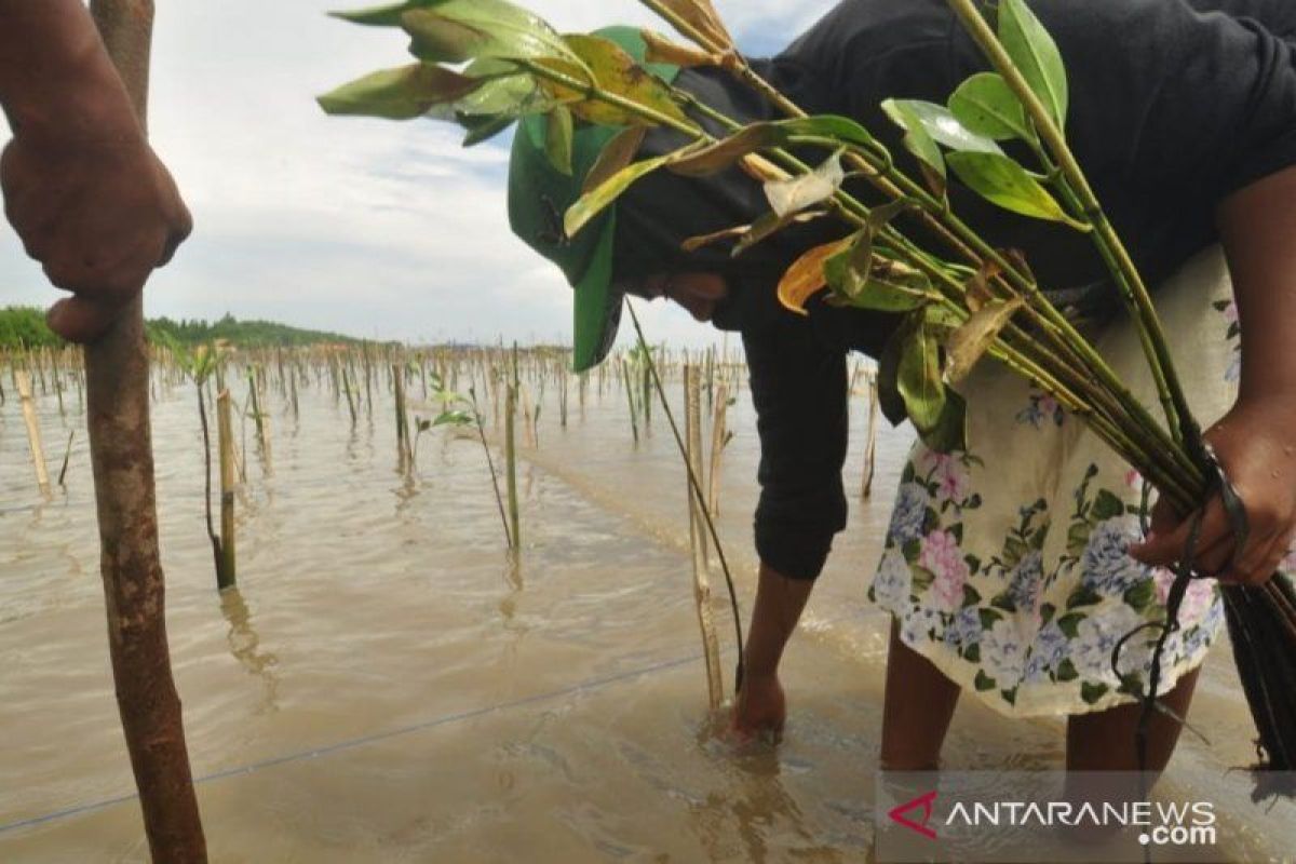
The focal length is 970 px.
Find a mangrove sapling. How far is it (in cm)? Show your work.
Location: (699, 500)
Edge pixels: (629, 298), (741, 687)
Size in pixels = √((741 − 629)² + (687 − 298)²) = 405 px
Physical size ≈ 67.9 cm
Depth = focal length × physical size ÷ size in pixels = 970 × 67.9 ÷ 405 = 162.6 cm
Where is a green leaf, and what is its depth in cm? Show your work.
Location: (400, 92)
Edge pixels: (319, 104), (482, 80)
Size in pixels = √((482 − 319)² + (104 − 80)²) = 165 px
Physical size ≈ 12.0 cm
Depth = focal length × physical size ÷ size in pixels = 970 × 12.0 ÷ 165 = 70.5 cm
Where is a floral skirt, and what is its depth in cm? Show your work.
Location: (1055, 527)
Edge pixels: (966, 687), (1214, 247)
Size in pixels = √((1214 − 966)² + (687 − 247)²) = 505 px
Physical size ≈ 62.9 cm
Depth = focal length × physical size ÷ size in pixels = 970 × 62.9 ÷ 505 = 120.8 cm
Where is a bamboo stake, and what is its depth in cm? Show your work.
Location: (700, 537)
Edge pixels: (687, 365), (713, 710)
Size in pixels = √((713 − 687)² + (710 − 365)²) = 346 px
Physical size ≈ 59.7 cm
Depth = focal length × physical size ÷ size in pixels = 970 × 59.7 ÷ 346 = 167.4 cm
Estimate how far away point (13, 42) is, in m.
0.818
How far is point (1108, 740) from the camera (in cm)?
119.0
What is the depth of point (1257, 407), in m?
0.930
